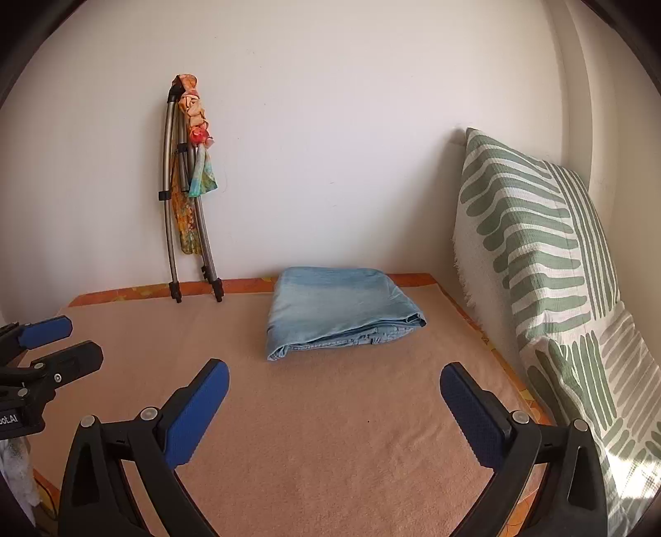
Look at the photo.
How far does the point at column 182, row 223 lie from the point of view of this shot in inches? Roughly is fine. ~19 inches.
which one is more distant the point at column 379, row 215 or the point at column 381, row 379 The point at column 379, row 215.
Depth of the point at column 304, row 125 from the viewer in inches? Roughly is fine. ~18 inches.
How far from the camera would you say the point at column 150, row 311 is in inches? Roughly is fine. ~19 inches.
